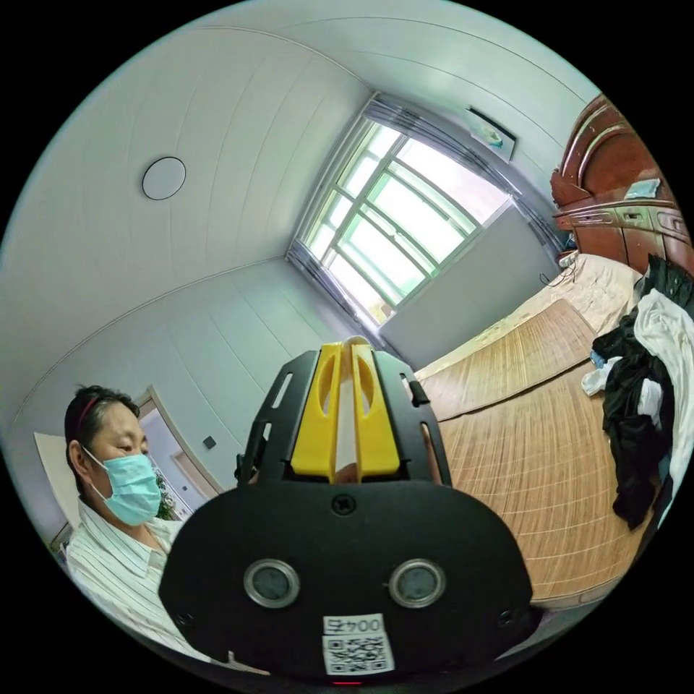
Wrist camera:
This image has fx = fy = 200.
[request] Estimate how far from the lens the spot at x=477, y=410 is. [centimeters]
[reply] The camera is 85 centimetres from the spot at x=477, y=410.
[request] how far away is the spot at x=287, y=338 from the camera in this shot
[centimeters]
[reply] Looks like 273 centimetres.
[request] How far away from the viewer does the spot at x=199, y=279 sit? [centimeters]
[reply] Around 238 centimetres.
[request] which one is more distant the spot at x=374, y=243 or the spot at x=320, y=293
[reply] The spot at x=320, y=293 is farther.
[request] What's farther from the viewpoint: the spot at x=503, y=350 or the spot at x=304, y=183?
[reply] The spot at x=304, y=183 is the more distant one.
